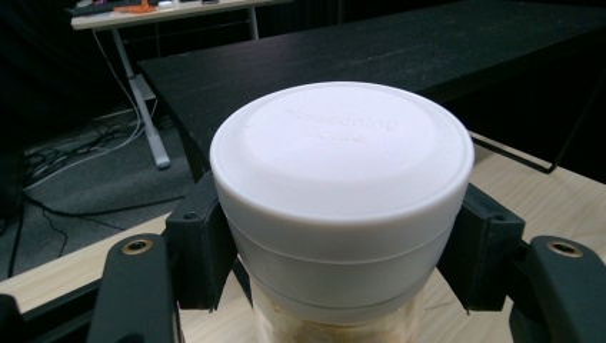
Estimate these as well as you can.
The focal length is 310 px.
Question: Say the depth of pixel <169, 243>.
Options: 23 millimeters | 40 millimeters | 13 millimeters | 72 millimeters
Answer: 72 millimeters

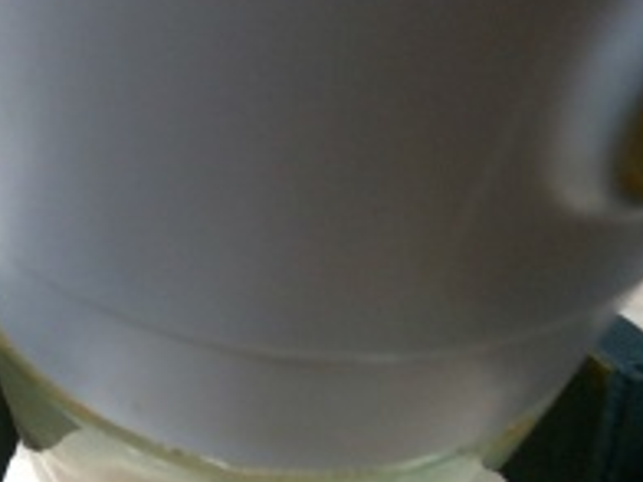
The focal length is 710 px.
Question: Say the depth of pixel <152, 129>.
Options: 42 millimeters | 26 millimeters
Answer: 42 millimeters

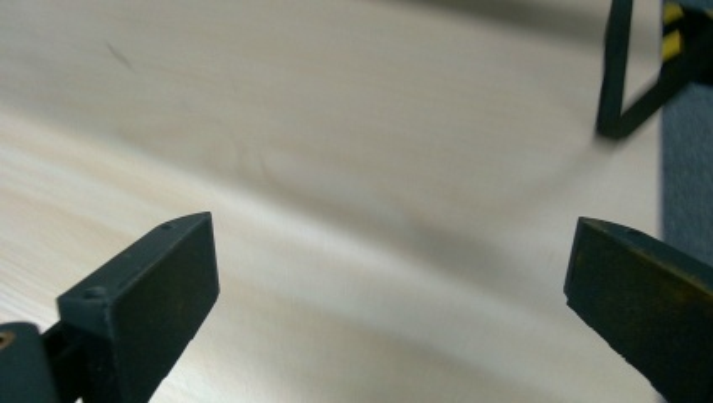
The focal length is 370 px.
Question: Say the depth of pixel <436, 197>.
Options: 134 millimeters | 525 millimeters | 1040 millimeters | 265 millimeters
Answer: 265 millimeters

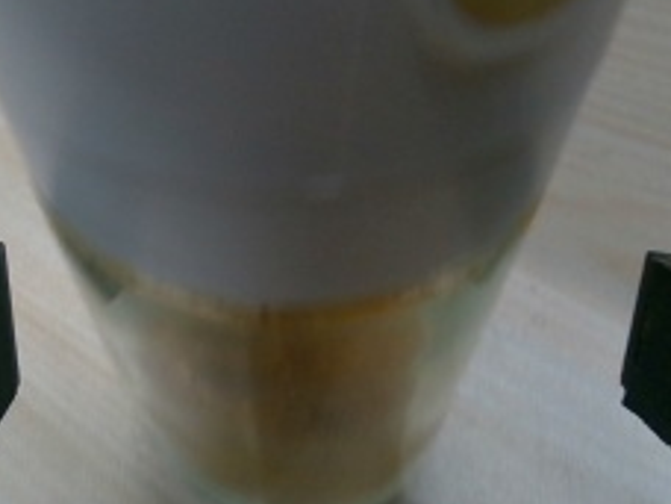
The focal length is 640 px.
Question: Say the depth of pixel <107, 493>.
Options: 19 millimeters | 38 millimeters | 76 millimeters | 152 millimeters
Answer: 152 millimeters

